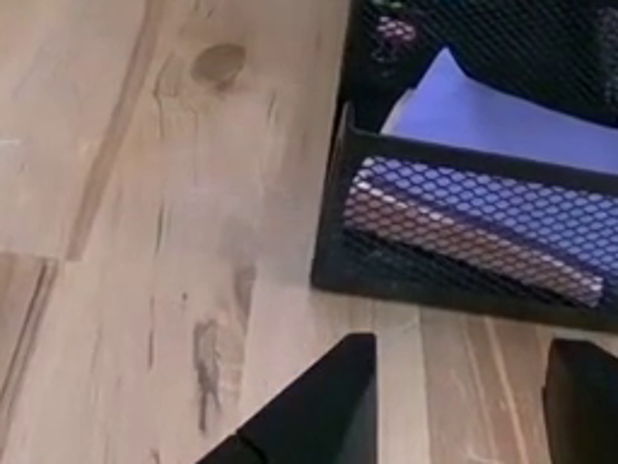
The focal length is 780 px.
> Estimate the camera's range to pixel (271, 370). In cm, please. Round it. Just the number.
19
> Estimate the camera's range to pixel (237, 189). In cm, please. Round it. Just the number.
24
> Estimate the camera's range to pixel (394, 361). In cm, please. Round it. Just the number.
19
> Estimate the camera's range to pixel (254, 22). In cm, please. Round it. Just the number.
31
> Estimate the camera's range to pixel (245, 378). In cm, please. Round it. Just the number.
19
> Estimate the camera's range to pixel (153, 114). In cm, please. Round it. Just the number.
26
